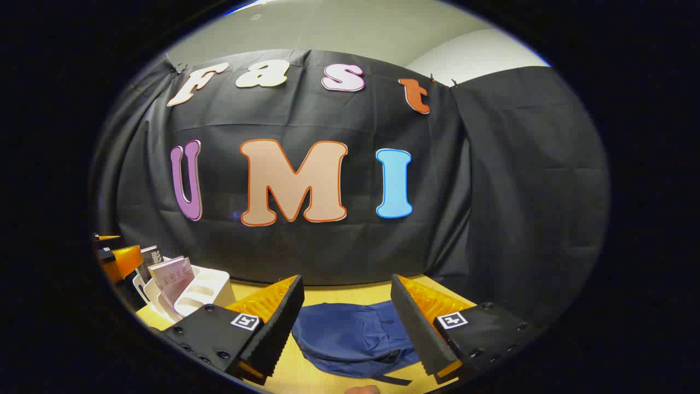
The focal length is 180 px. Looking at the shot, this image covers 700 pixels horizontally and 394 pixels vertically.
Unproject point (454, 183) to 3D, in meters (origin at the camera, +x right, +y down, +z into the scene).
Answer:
(0.493, -0.097, 0.727)

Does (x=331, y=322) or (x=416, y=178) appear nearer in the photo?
(x=331, y=322)

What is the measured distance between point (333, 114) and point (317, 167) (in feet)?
0.798

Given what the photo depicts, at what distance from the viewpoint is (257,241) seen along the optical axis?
1.713 ft

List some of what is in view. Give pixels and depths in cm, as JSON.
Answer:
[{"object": "yellow bench", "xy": [350, 293], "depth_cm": 60.3}]

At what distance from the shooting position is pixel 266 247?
535 millimetres

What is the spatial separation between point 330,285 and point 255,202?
18.14 inches

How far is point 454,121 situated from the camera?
2.310 feet

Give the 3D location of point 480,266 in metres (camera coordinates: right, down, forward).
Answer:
(0.646, 0.368, 0.643)

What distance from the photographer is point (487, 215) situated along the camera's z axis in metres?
0.626

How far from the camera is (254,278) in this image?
552 mm

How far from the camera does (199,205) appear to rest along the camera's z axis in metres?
0.439

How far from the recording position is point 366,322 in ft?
1.085

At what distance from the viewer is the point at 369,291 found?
2.021 feet

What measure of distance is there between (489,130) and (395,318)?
2.991 feet

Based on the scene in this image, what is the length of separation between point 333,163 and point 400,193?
292mm

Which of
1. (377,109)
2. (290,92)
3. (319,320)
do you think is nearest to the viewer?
(319,320)

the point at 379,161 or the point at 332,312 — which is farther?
the point at 379,161
